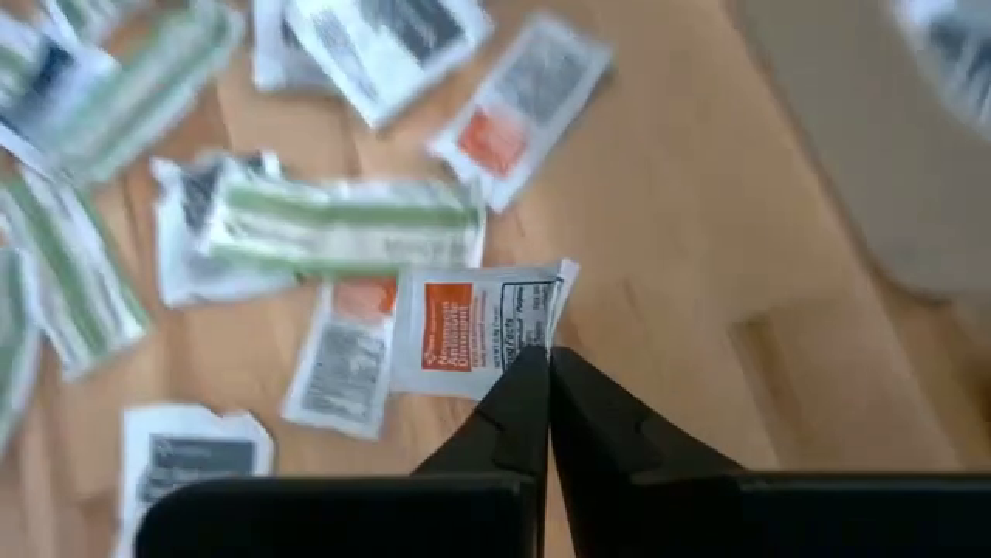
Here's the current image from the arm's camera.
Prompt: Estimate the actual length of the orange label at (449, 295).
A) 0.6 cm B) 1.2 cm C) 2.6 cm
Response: C

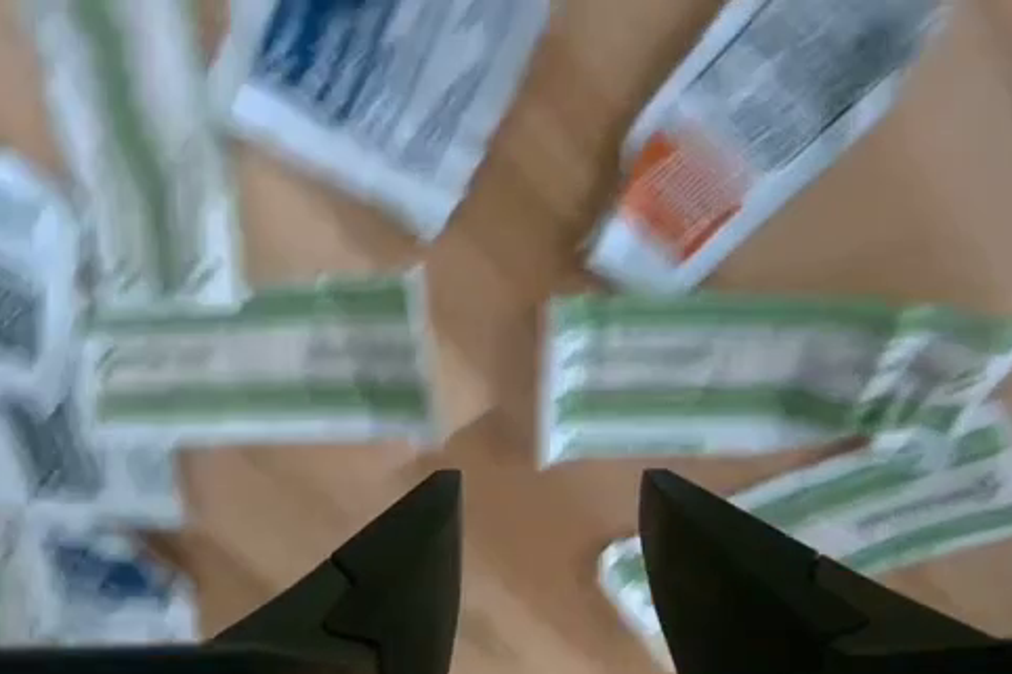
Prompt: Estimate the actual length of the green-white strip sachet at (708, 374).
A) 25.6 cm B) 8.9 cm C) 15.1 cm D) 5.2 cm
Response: B

